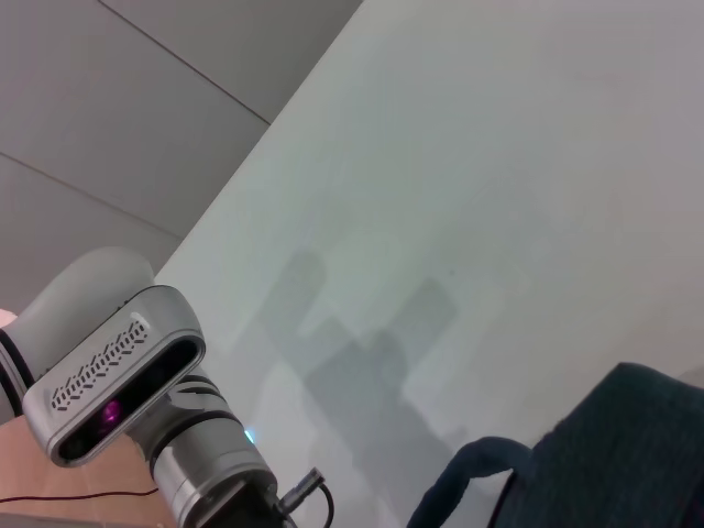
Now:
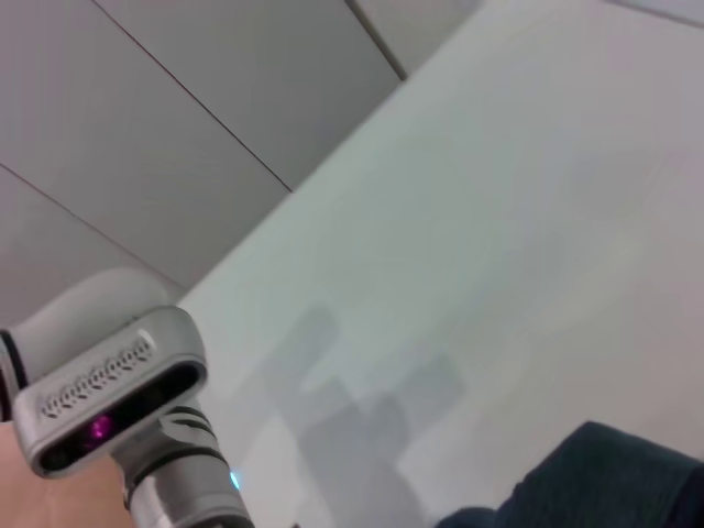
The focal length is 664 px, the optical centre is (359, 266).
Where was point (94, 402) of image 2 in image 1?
[99, 389]
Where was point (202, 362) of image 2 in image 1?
[198, 335]
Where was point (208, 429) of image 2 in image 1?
[216, 393]
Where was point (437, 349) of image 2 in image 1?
[426, 278]
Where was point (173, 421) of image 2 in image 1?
[180, 391]
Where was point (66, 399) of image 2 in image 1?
[73, 391]
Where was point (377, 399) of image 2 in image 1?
[374, 334]
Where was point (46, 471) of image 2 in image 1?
[67, 460]
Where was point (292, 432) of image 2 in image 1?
[296, 375]
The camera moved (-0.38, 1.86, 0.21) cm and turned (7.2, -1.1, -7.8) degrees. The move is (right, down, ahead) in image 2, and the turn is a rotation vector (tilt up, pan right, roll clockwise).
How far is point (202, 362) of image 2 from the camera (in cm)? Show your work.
Match in image 1: (198, 335)
Lens distortion: small
With the camera's turn undone = (198, 335) rotated by (-7.2, 1.1, 7.8) degrees = (195, 398)
Parallax in y = 398 - 362 = 36 px
Pixels from centre = 398 - 266 = 132 px
Depth = (focal length * move down - pixels from centre * move ahead) / parallax = (664 * 1.86 - 132 * 0.21) / 36 = (1235.04 - 27.72) / 36 = 1207.32 / 36 = 33.5 cm
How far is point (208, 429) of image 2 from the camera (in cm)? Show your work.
Match in image 1: (216, 393)
Lens distortion: small
With the camera's turn undone = (216, 393) rotated by (-7.2, 1.1, 7.8) degrees = (203, 460)
Parallax in y = 460 - 429 = 31 px
Pixels from centre = 460 - 266 = 194 px
Depth = (focal length * move down - pixels from centre * move ahead) / parallax = (664 * 1.86 - 194 * 0.21) / 31 = (1235.04 - 40.74) / 31 = 1194.3 / 31 = 38.5 cm
